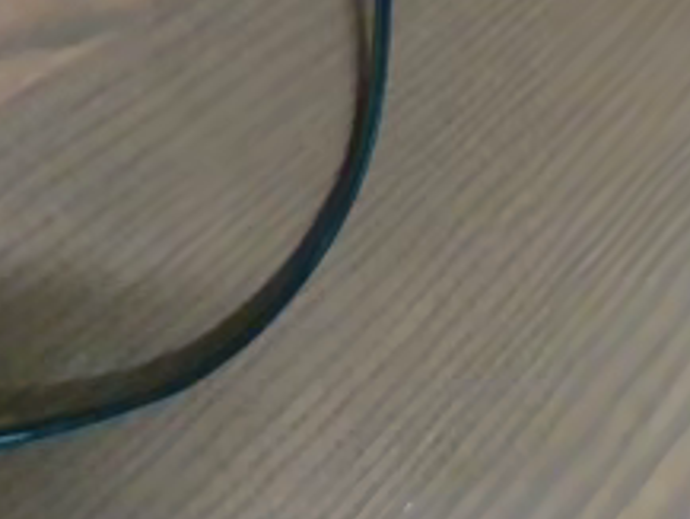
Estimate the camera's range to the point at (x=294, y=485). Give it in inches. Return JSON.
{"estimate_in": 9.0}
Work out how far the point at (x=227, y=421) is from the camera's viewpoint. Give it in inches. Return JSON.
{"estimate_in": 9.0}
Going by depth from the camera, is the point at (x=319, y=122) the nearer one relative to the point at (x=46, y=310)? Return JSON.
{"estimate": false}
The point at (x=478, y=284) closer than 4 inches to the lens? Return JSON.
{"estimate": false}
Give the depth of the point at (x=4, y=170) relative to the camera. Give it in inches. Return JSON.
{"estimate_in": 9.2}
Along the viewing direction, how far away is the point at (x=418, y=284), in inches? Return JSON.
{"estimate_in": 10.1}
